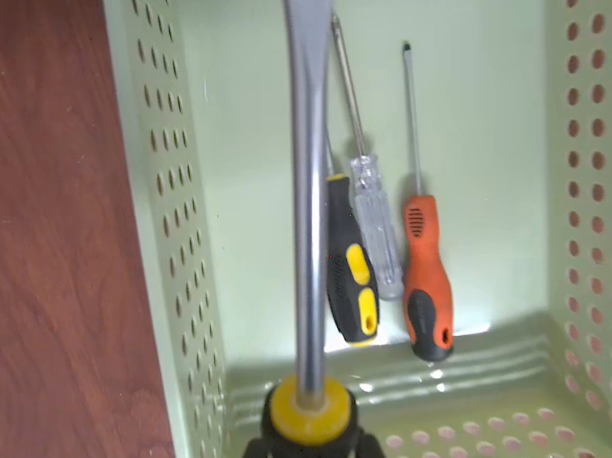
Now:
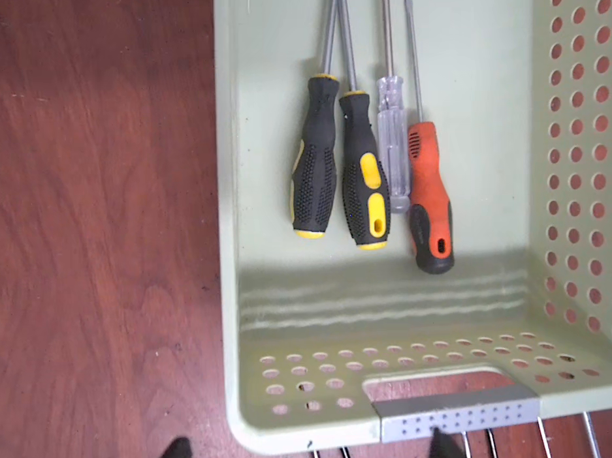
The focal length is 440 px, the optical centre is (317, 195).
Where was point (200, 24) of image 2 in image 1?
hidden
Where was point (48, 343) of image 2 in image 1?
[46, 451]
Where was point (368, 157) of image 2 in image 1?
[354, 249]
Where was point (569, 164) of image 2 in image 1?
[589, 233]
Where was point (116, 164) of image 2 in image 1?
[88, 277]
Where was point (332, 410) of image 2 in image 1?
out of view
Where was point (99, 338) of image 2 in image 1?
[94, 443]
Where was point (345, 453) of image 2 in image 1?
out of view
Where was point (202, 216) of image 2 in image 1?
hidden
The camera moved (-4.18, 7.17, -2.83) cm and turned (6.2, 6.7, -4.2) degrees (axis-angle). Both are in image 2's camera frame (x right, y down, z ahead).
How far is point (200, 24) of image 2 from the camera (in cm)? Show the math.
Match in image 1: hidden, so can't triangulate
Depth ≈ 25.0 cm
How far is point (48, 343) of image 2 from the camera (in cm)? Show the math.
Match in image 1: (46, 451)
Lens distortion: small, but non-square pixels can throw off triangulation
Depth ≈ 23.9 cm
